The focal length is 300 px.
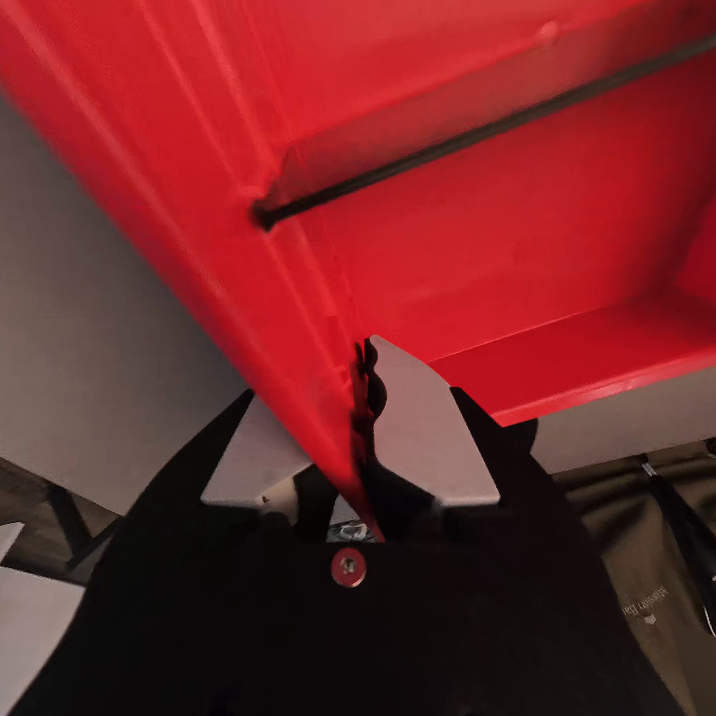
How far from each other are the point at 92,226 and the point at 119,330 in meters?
0.052

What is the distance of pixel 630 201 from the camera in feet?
0.456

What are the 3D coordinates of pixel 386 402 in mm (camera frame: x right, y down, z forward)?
(8, 13, 89)

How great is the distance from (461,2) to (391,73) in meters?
0.026

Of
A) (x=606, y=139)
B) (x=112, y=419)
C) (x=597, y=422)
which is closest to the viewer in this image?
(x=606, y=139)

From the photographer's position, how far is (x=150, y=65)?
0.039m

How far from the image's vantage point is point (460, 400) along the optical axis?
0.090 m

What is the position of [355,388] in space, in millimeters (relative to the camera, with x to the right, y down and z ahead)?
(-1, 11, 105)

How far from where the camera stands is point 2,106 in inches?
3.76

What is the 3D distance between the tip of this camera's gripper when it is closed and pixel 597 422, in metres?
0.273

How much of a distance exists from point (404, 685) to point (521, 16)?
0.534ft

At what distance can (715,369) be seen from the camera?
0.820ft

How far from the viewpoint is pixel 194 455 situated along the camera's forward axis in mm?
73

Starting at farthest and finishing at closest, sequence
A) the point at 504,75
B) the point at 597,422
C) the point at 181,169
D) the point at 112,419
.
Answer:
the point at 597,422 > the point at 112,419 > the point at 504,75 > the point at 181,169

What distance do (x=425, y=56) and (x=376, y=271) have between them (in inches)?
2.91

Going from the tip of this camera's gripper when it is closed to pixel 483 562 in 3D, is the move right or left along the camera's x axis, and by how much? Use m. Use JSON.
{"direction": "right", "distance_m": 0.022}

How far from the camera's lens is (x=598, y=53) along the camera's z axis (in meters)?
0.101

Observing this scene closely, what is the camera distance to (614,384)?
154 mm

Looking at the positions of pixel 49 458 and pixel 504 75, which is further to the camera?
pixel 49 458

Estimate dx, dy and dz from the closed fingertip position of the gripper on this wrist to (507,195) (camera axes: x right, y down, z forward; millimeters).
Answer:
(65, -61, -14)

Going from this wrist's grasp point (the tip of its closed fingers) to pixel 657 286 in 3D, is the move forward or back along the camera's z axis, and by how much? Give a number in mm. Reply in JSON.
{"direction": "forward", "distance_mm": 27}

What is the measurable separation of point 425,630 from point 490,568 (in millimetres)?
15

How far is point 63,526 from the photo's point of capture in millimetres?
1158

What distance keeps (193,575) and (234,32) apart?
0.113m

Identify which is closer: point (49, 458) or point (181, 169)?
point (181, 169)

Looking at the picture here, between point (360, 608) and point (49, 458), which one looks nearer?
point (360, 608)

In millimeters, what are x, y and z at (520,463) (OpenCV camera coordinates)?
(39, 25, 71)
